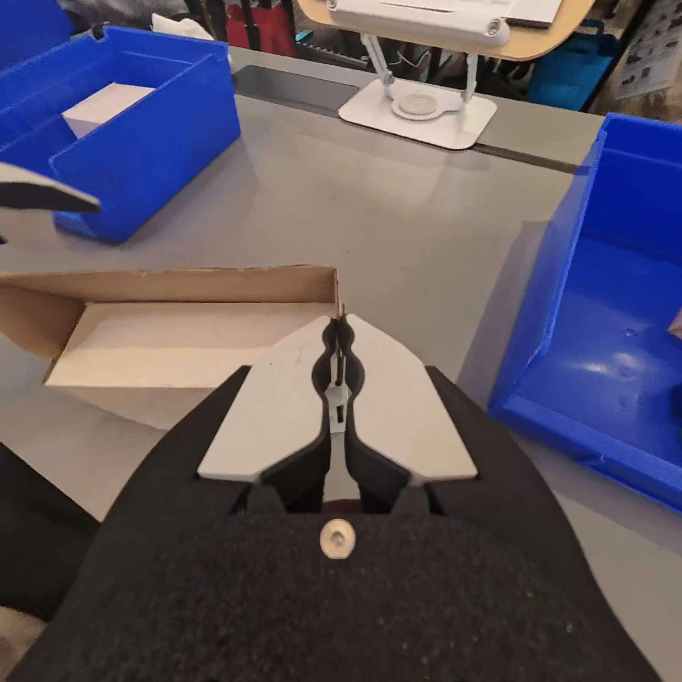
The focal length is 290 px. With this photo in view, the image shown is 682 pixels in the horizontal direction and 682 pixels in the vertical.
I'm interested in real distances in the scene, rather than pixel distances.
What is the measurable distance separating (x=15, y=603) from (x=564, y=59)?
2577mm

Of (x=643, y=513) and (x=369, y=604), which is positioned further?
(x=643, y=513)

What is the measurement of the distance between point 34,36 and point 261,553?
1.103 meters

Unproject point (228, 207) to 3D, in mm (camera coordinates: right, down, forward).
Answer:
(-146, -173, 371)

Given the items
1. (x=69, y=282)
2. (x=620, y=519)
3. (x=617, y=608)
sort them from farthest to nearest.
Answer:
(x=620, y=519) > (x=617, y=608) > (x=69, y=282)

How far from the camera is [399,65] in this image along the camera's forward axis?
208.8cm

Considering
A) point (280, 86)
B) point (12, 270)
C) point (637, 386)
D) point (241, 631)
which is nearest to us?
point (241, 631)

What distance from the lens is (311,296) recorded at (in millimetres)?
154

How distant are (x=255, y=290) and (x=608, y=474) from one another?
250 millimetres

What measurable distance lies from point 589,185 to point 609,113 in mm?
115

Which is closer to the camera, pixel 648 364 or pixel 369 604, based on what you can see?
pixel 369 604

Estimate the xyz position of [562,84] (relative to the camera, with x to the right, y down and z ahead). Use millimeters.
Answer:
(1215, -1408, 1567)

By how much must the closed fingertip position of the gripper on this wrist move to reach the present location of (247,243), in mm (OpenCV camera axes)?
(-110, -106, 196)

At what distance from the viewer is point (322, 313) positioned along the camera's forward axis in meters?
0.155

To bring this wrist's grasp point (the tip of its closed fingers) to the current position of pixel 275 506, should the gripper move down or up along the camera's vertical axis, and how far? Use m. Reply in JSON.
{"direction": "down", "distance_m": 0.043}

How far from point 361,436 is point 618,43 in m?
2.616

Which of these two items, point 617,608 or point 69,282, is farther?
point 617,608

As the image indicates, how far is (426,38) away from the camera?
1.082 ft

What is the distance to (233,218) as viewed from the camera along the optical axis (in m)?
0.361

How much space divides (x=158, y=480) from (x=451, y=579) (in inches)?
2.34

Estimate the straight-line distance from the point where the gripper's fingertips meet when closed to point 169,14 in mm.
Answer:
1458

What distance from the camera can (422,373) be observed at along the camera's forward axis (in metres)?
0.092

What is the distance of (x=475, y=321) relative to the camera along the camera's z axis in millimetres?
279

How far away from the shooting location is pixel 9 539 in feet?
0.847

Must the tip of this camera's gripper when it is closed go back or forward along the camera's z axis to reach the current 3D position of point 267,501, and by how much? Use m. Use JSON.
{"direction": "back", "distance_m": 0.086}

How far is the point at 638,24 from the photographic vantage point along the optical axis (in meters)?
1.417

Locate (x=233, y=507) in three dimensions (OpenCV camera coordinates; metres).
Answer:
(-0.022, 0.033, 0.058)
